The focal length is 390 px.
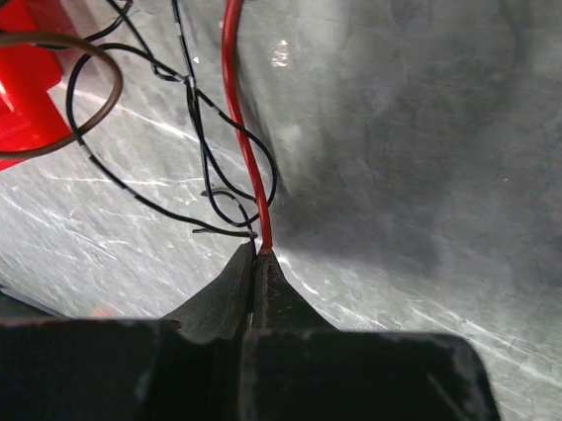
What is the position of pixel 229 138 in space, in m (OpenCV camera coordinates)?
(-0.017, -0.024, 0.128)

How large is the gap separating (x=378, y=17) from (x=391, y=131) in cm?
2.8

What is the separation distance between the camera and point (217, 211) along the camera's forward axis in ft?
0.51

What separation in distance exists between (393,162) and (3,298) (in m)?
0.57

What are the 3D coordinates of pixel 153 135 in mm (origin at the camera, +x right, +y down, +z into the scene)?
(-48, -28, 145)

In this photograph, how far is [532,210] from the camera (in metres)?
0.10

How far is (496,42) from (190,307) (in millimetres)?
84

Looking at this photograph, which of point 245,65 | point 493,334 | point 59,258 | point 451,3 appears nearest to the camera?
point 451,3

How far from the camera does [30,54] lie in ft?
0.40

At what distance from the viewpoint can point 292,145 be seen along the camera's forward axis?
0.12 m

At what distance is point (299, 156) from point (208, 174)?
4.2cm

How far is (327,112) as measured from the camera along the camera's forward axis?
10.4 cm

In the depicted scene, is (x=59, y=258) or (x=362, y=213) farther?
(x=59, y=258)

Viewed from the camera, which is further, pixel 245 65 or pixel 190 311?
pixel 245 65

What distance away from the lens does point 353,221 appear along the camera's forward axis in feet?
0.42

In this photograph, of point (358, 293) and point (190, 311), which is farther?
point (358, 293)

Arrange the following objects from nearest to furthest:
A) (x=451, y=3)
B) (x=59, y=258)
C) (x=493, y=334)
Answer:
(x=451, y=3), (x=493, y=334), (x=59, y=258)

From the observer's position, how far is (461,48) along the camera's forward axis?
3.12 inches

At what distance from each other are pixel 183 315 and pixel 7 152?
0.08 m

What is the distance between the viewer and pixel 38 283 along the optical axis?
40.8cm

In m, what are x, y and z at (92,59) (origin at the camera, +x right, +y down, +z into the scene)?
(-0.065, -0.052, 0.131)

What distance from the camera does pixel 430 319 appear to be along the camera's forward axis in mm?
145

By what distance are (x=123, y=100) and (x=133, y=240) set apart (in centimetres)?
10.2
